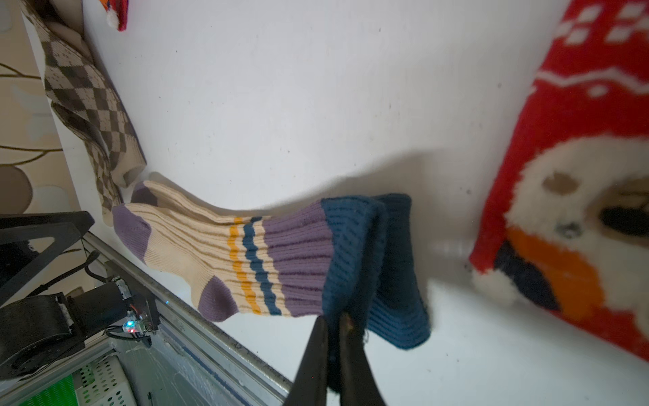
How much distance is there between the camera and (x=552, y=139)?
2.79 inches

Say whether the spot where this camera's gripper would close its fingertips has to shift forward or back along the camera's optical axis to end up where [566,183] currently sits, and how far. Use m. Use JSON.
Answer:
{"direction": "back", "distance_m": 0.026}

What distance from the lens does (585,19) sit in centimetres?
6.3

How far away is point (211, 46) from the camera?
15.2cm

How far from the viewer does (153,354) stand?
420 millimetres

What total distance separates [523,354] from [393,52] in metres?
0.133

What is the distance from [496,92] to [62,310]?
0.553 m

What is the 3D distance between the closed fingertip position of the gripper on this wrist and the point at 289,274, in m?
0.060

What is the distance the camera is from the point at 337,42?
0.354 feet

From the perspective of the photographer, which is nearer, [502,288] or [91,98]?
[502,288]

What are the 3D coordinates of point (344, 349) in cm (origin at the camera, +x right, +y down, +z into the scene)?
(0.6, 4.5, 7.4)

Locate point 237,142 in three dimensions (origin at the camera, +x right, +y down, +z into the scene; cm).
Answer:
(-6.2, -3.8, 16.0)

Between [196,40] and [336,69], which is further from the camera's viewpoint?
[196,40]

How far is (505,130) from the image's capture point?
0.082 meters

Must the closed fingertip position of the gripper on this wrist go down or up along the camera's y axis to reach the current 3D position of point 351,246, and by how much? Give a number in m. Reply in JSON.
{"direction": "up", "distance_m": 0.033}

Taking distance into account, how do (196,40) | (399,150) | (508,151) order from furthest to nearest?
(196,40)
(399,150)
(508,151)

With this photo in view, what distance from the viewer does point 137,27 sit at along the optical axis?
194 mm

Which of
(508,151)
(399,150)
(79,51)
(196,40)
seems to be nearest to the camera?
(508,151)

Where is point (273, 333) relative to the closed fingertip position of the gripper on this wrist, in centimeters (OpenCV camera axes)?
(-4.4, 5.4, 9.8)

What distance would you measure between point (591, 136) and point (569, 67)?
0.065ft

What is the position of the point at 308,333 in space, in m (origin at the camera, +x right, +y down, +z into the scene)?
(-0.012, 0.092, 0.169)

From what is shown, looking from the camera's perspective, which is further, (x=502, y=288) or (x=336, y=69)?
(x=336, y=69)

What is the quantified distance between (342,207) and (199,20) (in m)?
0.154

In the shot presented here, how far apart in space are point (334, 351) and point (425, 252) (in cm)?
6.0

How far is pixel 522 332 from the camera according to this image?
9.6 centimetres

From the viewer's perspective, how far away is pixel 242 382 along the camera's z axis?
245mm

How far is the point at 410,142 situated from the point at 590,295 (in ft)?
0.247
